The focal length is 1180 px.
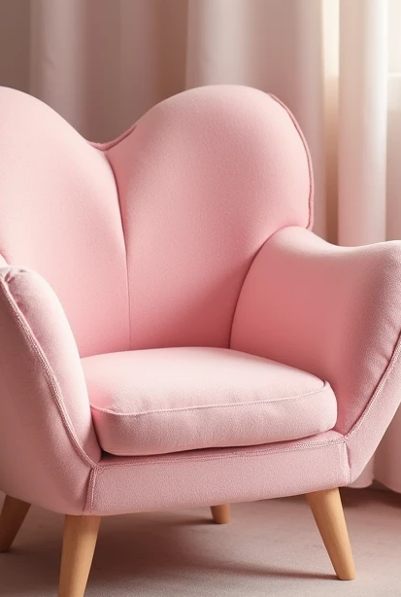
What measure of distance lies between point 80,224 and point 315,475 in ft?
2.30

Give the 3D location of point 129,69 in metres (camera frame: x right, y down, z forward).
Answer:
(-0.17, -0.55, 2.79)

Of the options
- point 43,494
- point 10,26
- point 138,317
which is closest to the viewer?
point 43,494

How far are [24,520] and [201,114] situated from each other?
964 mm

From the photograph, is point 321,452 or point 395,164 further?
point 395,164

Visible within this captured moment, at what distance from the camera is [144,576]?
7.52ft

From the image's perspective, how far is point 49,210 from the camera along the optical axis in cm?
235

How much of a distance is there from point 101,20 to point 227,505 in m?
1.21

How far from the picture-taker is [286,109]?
8.37ft

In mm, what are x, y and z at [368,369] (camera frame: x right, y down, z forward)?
(299, 126, 2115)

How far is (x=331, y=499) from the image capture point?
221cm

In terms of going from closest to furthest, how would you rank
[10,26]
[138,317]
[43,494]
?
[43,494]
[138,317]
[10,26]

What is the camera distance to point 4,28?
3.04 m

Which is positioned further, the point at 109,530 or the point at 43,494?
the point at 109,530

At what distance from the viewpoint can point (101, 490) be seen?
199cm

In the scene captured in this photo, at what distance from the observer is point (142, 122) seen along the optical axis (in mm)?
2512

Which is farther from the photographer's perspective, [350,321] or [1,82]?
[1,82]

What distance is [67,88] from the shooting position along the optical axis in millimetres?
2829

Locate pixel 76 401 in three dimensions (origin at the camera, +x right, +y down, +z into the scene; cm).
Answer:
(-20, 17, 195)

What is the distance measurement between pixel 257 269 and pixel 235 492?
1.79 ft

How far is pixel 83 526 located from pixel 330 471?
450 millimetres

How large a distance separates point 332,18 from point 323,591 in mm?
1344

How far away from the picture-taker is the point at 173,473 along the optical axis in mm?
2016
